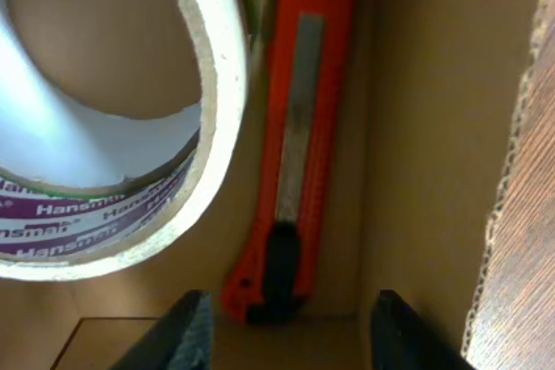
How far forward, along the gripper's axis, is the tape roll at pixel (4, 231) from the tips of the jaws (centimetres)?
Approx. 0.9 centimetres.

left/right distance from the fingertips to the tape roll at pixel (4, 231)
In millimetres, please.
66 millimetres to the left to line up with the tape roll at pixel (4, 231).

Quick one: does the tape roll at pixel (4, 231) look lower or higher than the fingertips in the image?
In the image, the tape roll at pixel (4, 231) appears higher than the fingertips.

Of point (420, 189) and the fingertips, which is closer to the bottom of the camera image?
The fingertips are closer to the bottom edge than point (420, 189).

